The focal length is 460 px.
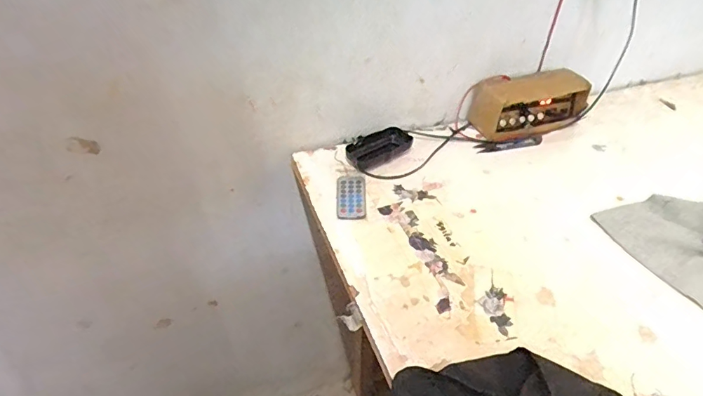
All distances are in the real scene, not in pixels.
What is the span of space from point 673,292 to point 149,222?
0.740 m

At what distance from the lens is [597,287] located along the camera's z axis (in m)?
0.531

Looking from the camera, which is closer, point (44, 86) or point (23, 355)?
point (44, 86)

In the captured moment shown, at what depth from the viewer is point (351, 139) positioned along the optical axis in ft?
2.422

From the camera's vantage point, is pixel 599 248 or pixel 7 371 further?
pixel 7 371

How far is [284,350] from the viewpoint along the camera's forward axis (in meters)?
1.073

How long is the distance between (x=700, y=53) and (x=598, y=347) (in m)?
0.769

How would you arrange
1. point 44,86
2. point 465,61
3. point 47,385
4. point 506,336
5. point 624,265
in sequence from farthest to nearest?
point 47,385
point 465,61
point 44,86
point 624,265
point 506,336

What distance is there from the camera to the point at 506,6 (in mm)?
692

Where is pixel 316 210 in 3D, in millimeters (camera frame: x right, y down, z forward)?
(-49, 18, 634)

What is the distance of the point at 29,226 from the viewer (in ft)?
2.187

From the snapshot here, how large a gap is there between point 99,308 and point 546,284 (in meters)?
0.722

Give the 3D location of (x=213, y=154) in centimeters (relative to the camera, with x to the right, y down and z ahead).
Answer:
(-21.8, -6.9, 72.2)

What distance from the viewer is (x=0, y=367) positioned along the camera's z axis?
0.783 metres

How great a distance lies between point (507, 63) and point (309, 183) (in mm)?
386

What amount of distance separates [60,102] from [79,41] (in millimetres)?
211

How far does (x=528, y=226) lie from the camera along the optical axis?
0.610 m

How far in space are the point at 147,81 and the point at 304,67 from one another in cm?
22.2

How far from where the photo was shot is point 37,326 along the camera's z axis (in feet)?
2.532

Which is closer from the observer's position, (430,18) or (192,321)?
(430,18)

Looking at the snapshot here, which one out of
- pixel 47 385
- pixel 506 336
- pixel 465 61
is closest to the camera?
pixel 506 336

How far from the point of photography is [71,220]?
0.682 meters

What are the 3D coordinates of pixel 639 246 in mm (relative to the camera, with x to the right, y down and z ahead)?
(361, 61, 571)
